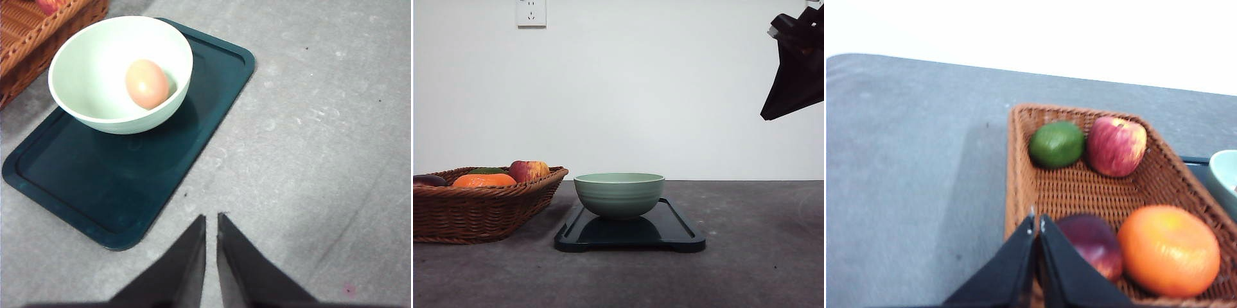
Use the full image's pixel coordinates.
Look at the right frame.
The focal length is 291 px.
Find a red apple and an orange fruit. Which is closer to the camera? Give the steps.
Red apple: pixel (1116, 145), depth ≈ 33.8 cm
Orange fruit: pixel (1170, 249), depth ≈ 21.6 cm
Compare the depths: 21.6 < 33.8
Closer to the camera: orange fruit
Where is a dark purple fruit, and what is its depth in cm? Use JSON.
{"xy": [1090, 244], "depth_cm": 20.7}
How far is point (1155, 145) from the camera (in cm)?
37.1
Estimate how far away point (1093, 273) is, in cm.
8.1
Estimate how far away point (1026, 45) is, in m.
0.676
